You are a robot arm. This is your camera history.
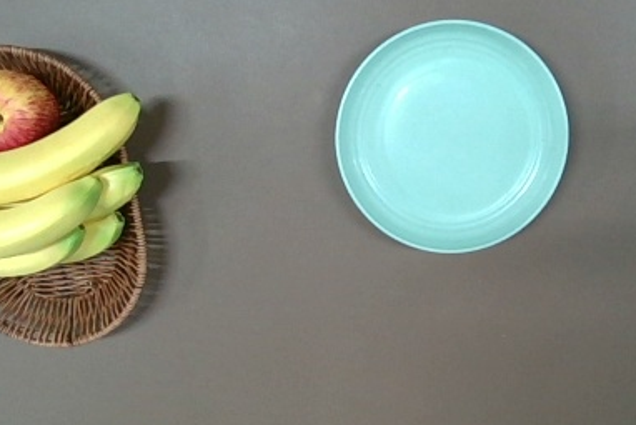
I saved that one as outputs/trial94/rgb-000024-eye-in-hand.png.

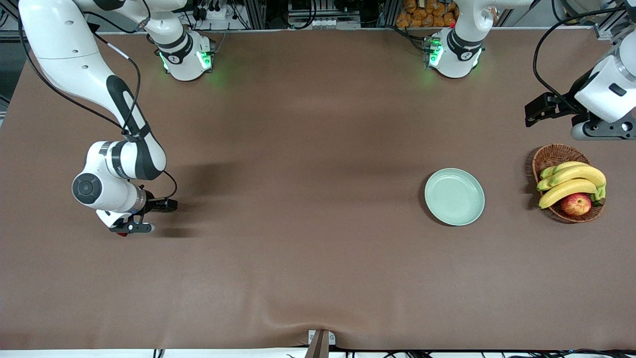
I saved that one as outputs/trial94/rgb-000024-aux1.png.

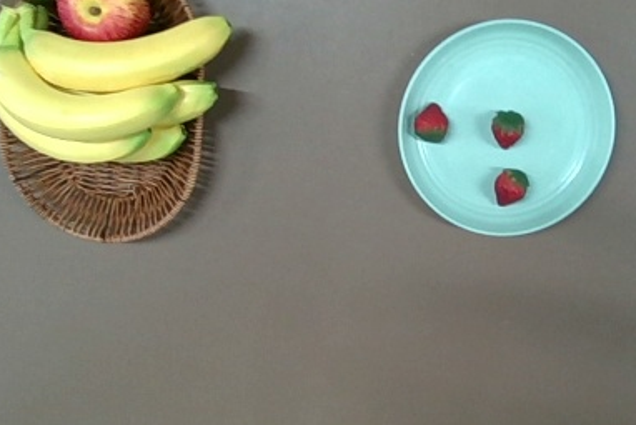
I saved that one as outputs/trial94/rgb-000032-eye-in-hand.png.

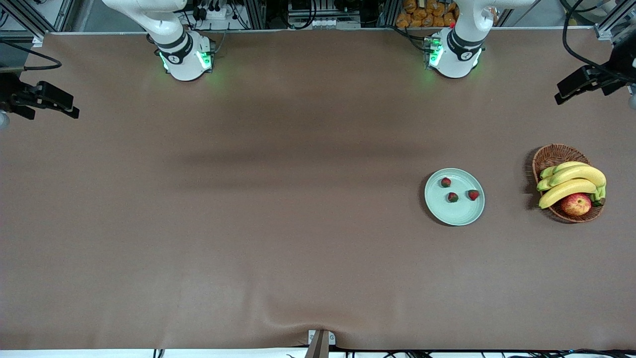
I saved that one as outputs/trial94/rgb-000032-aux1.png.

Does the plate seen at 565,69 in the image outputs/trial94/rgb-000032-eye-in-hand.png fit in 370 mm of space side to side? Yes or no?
Yes
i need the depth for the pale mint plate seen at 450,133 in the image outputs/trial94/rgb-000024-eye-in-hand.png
I'd estimate 571 mm.
